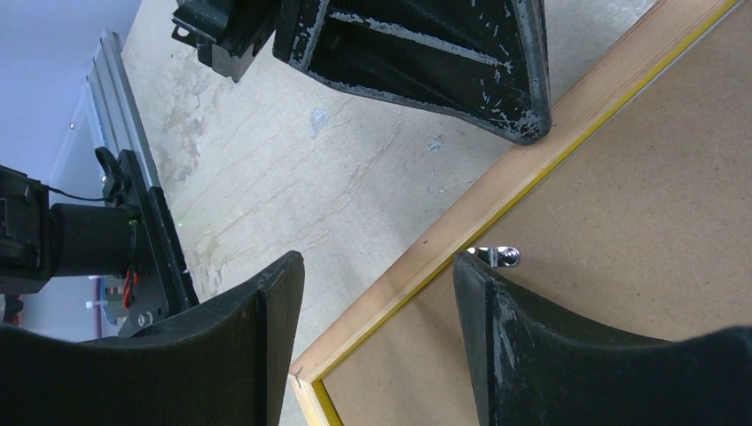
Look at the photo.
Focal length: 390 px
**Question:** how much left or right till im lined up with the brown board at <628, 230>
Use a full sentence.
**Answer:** Relative to the jaws, the side-to-side position of the brown board at <628, 230> is 3.1 in right.

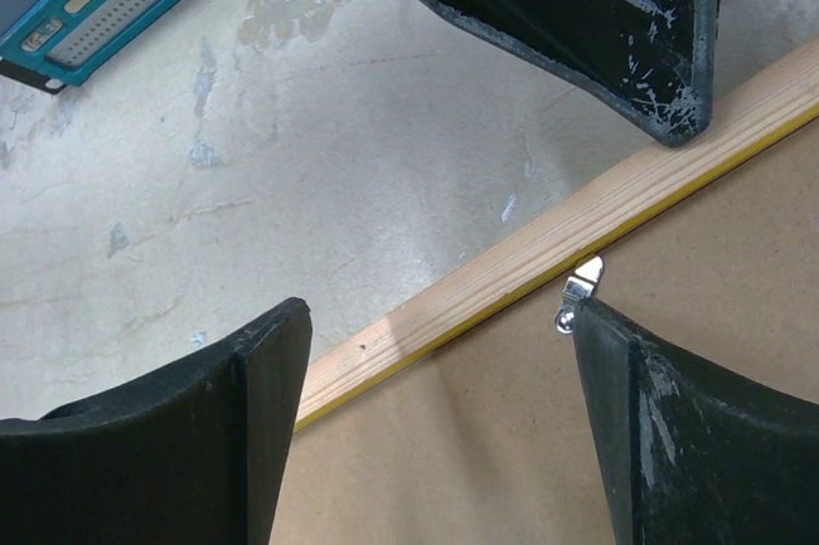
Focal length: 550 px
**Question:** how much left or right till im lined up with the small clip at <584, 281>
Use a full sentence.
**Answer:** Relative to the jaws, the side-to-side position of the small clip at <584, 281> is 1.6 in right.

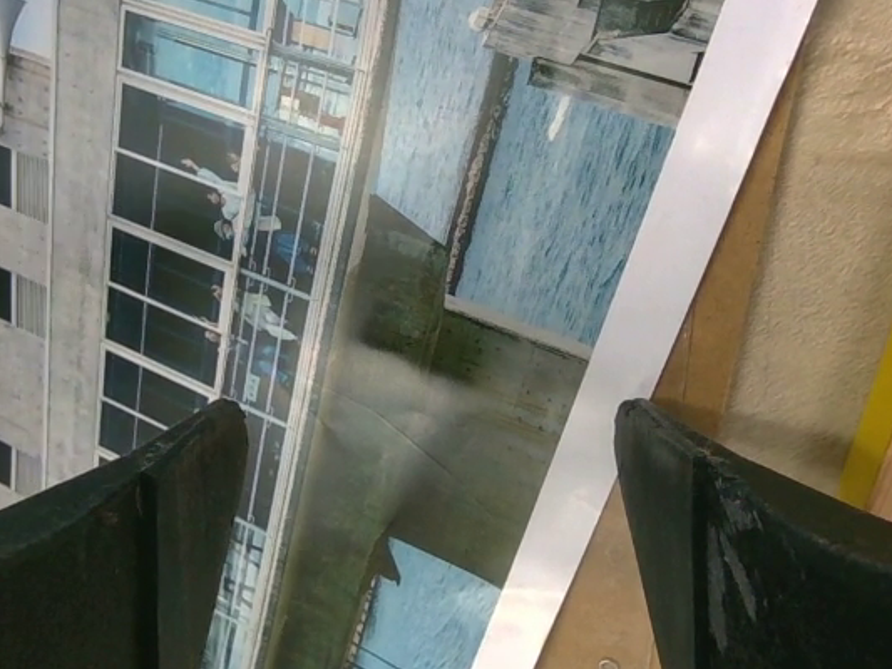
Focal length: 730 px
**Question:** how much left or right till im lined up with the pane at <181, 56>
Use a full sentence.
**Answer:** Relative to the jaws, the side-to-side position of the pane at <181, 56> is 2.2 in left.

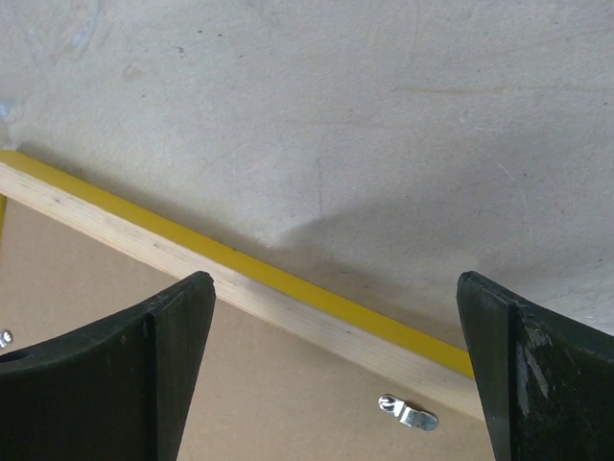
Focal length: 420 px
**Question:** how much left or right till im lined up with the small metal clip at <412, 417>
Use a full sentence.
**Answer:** Relative to the jaws, the side-to-side position of the small metal clip at <412, 417> is 1.2 in right.

